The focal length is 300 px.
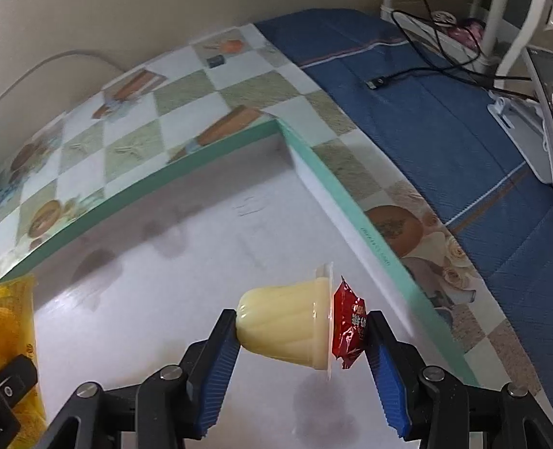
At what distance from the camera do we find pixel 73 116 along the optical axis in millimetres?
310

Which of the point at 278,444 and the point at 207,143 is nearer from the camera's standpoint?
the point at 278,444

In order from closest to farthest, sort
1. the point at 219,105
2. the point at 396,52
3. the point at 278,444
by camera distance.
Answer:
the point at 278,444 < the point at 219,105 < the point at 396,52

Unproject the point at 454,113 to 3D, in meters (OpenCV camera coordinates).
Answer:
(0.169, -0.111, 0.235)

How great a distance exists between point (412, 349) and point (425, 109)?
0.773ft

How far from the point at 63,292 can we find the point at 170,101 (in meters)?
0.213

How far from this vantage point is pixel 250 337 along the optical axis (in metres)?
0.100

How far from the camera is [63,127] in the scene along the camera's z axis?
0.305 metres

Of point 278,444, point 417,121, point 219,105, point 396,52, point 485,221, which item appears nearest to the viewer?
point 278,444

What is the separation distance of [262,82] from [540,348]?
331 millimetres

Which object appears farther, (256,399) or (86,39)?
(86,39)

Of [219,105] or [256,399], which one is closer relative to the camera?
[256,399]

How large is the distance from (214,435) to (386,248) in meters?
0.139

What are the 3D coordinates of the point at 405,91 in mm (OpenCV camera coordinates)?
(125, -134, 254)

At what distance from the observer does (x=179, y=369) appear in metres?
0.075

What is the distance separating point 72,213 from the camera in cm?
22.6

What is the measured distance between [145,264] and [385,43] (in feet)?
1.186

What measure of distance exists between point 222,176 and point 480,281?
19.2cm

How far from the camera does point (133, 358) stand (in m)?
0.156

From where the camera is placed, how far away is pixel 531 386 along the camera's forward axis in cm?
11.4

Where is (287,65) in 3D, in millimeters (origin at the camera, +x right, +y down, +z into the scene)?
(9, -171, 287)

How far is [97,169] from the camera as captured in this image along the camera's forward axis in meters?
0.249

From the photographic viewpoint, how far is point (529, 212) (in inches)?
6.85
